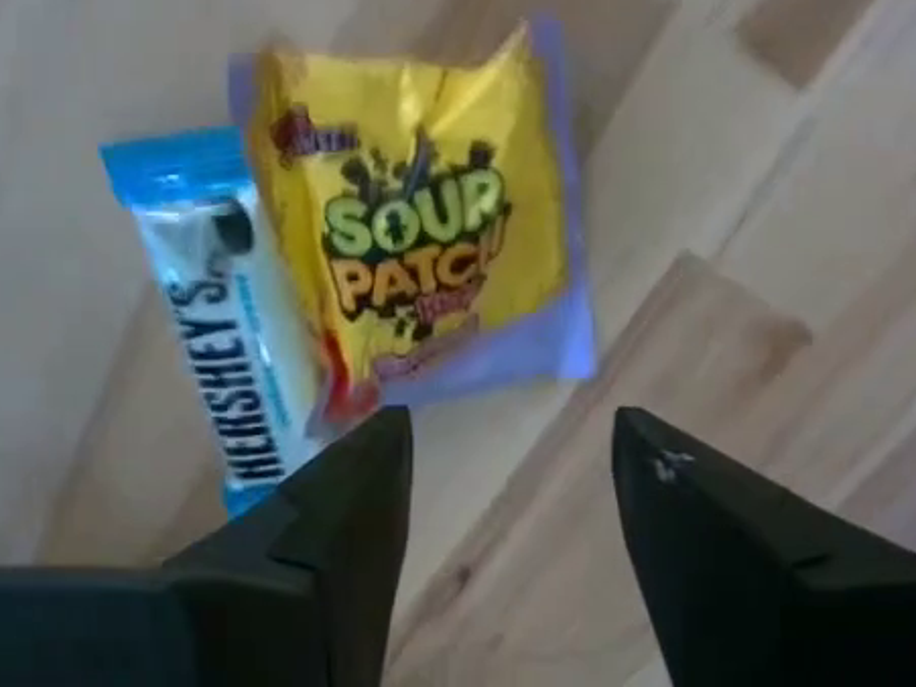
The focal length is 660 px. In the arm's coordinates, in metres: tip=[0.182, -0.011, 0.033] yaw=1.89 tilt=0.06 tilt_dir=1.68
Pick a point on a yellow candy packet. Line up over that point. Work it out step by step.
Yellow candy packet: at (403, 157)
Going straight down, the gripper lands at: (492, 342)
Gap right in the picture ≈ -0.018 m
Gap up in the picture ≈ 0.044 m
Picture right, in the arm's axes = (cos(yaw), sin(yaw)) = (cos(1.89), sin(1.89)) = (-0.314, 0.949)
Picture up, in the arm's axes = (-sin(yaw), cos(yaw)) = (-0.949, -0.314)
Move = gap right · picture right + gap up · picture up = -0.018 · (-0.314, 0.949) + 0.044 · (-0.949, -0.314) = (-0.036, -0.031) m
New position = tip + move = (0.182, -0.011) + (-0.036, -0.031) = (0.146, -0.042) m
Distance to move = √((-0.036)² + (-0.031)²) = 0.048 m
Lined up to begin with (within 0.02 m)? 0.048 ≥ 0.02, so no
